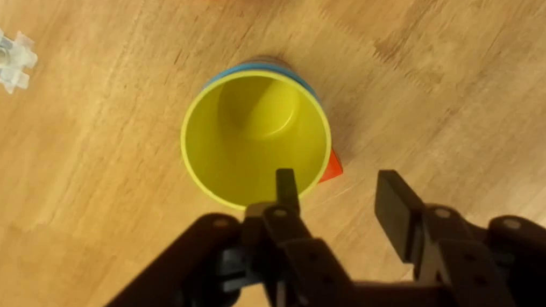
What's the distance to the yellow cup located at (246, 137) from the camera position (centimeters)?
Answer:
30.3 cm
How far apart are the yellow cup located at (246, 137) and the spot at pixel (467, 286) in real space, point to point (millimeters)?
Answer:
229 mm
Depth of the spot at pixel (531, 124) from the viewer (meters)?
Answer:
0.306 m
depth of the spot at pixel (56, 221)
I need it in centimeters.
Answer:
35.1 cm
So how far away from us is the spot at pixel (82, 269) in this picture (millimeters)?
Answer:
372 mm
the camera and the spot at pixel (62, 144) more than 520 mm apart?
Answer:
no
